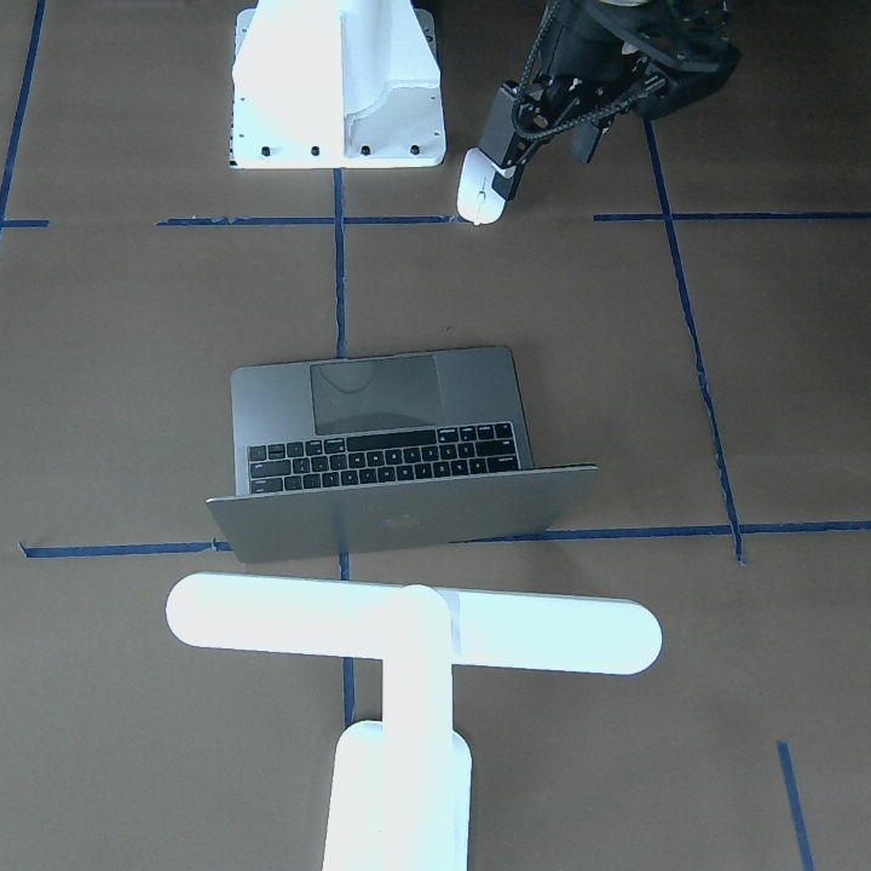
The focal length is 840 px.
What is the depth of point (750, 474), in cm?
88.6
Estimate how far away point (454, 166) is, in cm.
102.9
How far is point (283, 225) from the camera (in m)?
0.99
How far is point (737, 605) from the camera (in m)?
0.83
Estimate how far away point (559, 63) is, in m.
0.59
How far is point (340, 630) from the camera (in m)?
0.47
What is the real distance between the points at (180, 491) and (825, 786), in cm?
66.9
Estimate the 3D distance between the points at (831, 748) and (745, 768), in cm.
9.0
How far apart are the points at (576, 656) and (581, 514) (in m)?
0.41
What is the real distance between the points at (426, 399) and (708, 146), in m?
0.53
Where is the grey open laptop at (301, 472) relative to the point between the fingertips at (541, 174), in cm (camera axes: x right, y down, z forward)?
-22.0, 25.6, 14.7
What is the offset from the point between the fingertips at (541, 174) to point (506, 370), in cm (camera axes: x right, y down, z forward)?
-0.3, 14.7, 21.2
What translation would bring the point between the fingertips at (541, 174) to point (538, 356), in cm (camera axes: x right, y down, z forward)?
3.5, 13.0, 22.6
